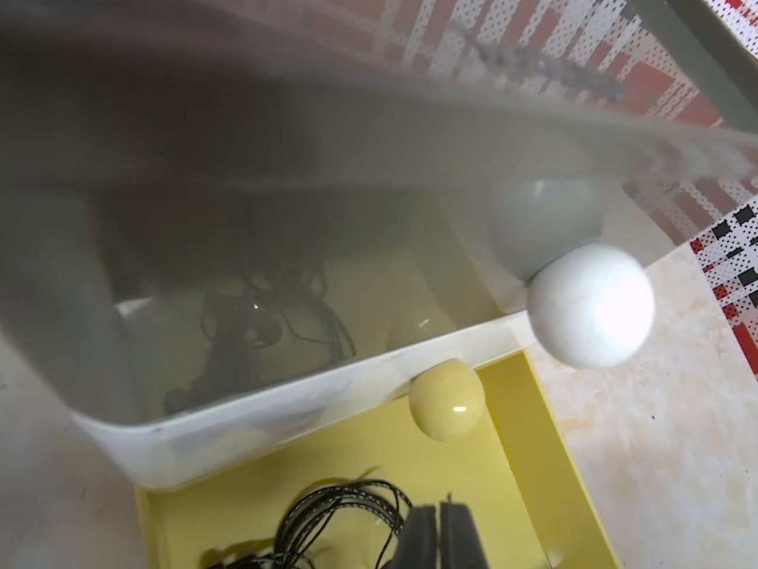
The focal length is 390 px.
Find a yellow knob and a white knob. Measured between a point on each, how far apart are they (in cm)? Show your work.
Yellow knob: at (447, 389), depth ~ 13.9 cm
White knob: at (590, 297), depth ~ 8.2 cm
Gap in the image plane ~ 4.1 cm
Depth gap = 13.9 - 8.2 = 5.7 cm
Straight-line distance = sqrt(gap in the image plane**2 + depth gap**2) = sqrt(4.1**2 + 5.7**2) = 7.0 cm
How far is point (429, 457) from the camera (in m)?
0.245
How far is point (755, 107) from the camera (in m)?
0.131
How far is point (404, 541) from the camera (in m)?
0.080
